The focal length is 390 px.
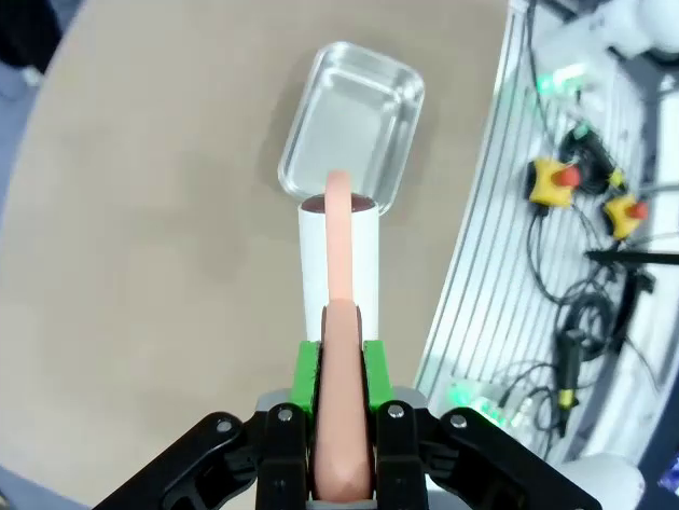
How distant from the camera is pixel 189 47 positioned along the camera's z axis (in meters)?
0.416

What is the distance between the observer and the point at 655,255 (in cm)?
50.0

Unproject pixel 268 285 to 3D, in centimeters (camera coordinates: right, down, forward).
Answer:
(-8.3, 3.5, 45.4)

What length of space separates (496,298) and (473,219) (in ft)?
0.498

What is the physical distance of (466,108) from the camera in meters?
0.491

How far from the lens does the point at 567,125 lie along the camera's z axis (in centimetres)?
69.8

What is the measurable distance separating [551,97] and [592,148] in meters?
0.134

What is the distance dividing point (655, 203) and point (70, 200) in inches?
45.12

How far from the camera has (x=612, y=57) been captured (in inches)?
21.10

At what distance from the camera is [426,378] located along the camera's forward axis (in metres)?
0.654

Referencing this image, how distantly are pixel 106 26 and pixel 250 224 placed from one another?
0.342m

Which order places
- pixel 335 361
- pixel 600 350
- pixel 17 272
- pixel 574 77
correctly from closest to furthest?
pixel 335 361
pixel 17 272
pixel 574 77
pixel 600 350

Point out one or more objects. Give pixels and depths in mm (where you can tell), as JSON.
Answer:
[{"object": "roll", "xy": [317, 256]}, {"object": "pan", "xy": [350, 119], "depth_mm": 462}]

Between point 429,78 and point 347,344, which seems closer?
point 347,344

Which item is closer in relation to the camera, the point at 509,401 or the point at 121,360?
the point at 121,360

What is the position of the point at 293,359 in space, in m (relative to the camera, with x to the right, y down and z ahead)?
(-0.056, 0.128, 0.465)

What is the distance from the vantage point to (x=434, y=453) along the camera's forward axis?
0.323 ft

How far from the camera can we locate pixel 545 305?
703 millimetres
